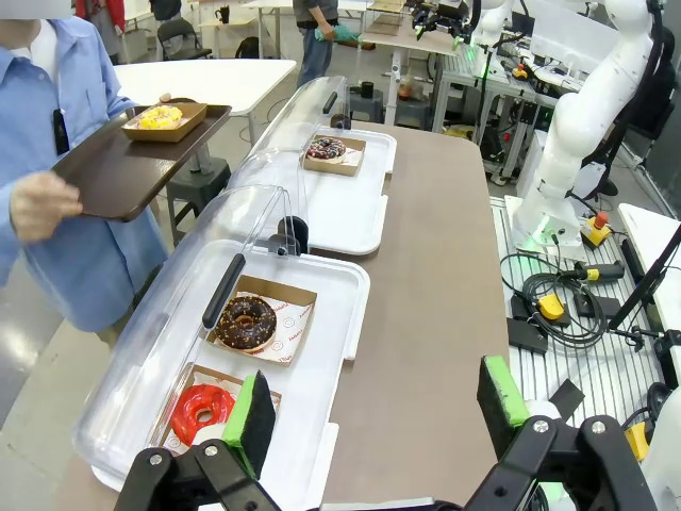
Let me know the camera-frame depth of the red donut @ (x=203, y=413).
44.8 centimeters.
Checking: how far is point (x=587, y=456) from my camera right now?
7.4 centimeters.
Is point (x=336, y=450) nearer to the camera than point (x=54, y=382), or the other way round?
Point (x=336, y=450).
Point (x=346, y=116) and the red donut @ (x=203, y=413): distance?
78.9 centimeters.
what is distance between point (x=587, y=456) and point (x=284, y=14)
434.5 centimeters.
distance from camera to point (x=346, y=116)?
95.8 centimeters.
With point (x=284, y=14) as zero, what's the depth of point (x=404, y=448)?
-300.3 centimeters.
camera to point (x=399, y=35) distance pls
204.1 centimeters.
